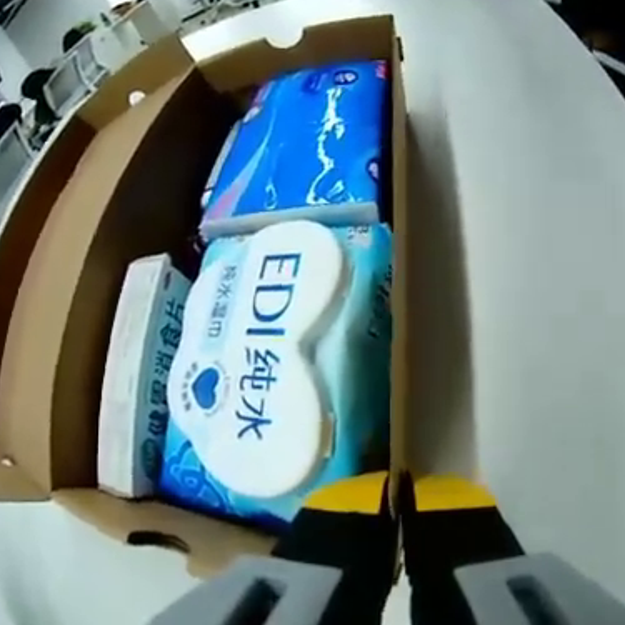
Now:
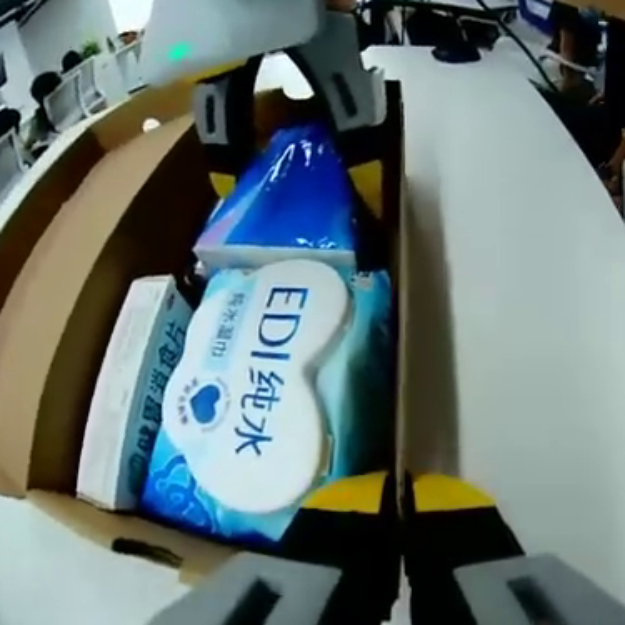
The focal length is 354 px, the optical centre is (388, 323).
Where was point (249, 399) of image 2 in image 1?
[247, 380]
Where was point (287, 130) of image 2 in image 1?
[275, 82]
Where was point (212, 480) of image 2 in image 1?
[218, 467]
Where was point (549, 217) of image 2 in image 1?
[571, 153]
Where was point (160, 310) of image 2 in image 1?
[157, 291]
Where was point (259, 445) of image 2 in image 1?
[260, 429]
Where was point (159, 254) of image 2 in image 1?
[154, 232]
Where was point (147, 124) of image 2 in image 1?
[133, 97]
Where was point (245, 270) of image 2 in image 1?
[239, 238]
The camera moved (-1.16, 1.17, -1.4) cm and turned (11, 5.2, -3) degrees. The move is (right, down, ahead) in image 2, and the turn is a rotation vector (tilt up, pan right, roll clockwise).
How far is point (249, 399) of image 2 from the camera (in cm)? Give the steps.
Same point in image 1: (247, 380)
Lens distortion: too large to triangulate
Estimated depth ≈ 12.5 cm
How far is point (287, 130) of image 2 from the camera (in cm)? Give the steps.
Same point in image 1: (275, 82)
Lens distortion: too large to triangulate
Estimated depth ≈ 22.7 cm
